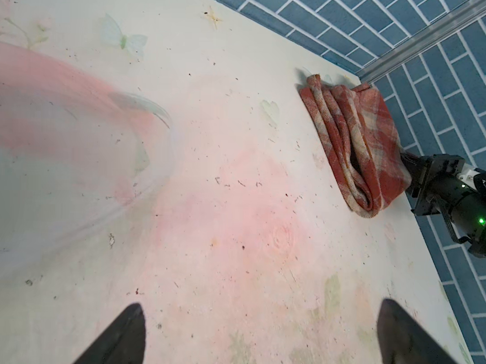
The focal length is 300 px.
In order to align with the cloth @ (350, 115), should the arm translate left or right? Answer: right
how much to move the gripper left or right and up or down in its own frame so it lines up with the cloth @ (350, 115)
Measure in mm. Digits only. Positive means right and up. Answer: 150, -98
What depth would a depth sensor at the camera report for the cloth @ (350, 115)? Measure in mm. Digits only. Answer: 481
